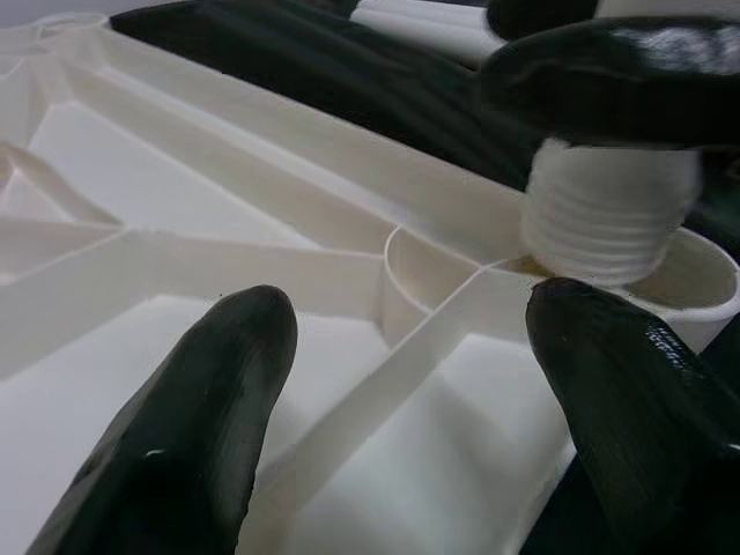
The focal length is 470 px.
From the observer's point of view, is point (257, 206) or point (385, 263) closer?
point (385, 263)

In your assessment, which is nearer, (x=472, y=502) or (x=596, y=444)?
(x=596, y=444)

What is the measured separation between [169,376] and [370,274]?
0.109 m

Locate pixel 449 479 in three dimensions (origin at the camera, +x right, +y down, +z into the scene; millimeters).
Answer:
(21, 55, 128)

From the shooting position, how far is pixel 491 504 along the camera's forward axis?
0.121 metres

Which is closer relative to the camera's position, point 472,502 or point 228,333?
point 228,333

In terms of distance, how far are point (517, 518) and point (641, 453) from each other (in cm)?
6.7

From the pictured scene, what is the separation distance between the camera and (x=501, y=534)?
0.379ft

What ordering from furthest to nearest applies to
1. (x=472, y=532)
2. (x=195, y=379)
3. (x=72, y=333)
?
(x=72, y=333), (x=472, y=532), (x=195, y=379)

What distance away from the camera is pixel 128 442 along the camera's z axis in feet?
0.186

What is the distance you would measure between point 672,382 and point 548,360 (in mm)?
29

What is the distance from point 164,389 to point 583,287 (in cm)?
7.4

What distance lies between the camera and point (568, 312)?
0.084m

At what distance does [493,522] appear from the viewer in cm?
11.8

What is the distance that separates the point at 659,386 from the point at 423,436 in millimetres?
84

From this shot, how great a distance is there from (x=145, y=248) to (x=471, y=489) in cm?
13.7

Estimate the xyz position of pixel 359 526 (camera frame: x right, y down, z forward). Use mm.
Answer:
(-4, 64, 120)

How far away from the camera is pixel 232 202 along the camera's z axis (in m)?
0.231

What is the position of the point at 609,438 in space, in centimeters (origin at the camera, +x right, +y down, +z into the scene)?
(3.5, 2.4, 6.9)

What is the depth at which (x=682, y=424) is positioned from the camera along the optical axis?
58 mm

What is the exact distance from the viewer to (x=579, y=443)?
0.079 metres

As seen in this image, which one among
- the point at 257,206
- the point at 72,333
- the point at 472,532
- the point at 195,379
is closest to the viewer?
the point at 195,379

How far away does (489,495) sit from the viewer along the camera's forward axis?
0.404 feet
